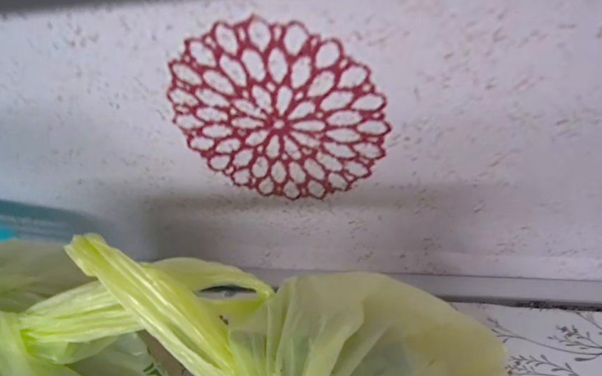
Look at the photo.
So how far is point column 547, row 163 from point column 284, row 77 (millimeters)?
I get 209 mm.
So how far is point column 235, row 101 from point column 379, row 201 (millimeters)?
I get 149 mm.
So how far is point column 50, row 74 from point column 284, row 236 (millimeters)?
I get 238 mm.
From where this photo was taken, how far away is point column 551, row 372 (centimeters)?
About 37.6 cm from the camera.
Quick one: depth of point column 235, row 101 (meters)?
The depth is 0.372 m.
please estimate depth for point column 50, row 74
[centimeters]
Roughly 38.0 cm.
